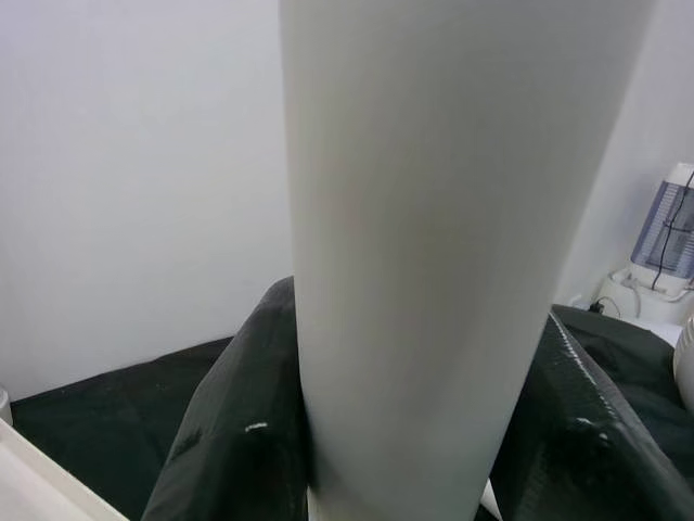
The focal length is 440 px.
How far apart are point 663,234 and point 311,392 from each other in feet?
5.12

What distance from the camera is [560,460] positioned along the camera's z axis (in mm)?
56

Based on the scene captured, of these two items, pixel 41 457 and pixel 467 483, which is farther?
pixel 41 457

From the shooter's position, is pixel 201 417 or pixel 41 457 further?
pixel 41 457

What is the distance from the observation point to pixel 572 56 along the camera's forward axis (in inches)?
1.86

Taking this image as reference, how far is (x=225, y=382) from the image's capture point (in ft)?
0.20

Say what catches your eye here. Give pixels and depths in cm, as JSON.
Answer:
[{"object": "leg", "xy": [423, 272], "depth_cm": 5.7}]

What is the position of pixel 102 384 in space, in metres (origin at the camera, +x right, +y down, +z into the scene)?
(-0.282, 0.143, 0.499)

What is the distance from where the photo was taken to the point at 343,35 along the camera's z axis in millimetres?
49

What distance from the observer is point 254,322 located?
70 mm

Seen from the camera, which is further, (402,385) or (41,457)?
(41,457)

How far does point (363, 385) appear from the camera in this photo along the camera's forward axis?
5.6cm

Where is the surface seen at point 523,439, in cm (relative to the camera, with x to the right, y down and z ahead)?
(2.4, 2.5, 6.0)

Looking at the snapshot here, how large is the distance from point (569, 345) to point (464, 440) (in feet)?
0.07

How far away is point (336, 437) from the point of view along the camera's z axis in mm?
61

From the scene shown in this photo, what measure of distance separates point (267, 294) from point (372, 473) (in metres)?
0.03

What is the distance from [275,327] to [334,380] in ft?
0.05

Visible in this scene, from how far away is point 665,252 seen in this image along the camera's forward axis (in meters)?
1.31
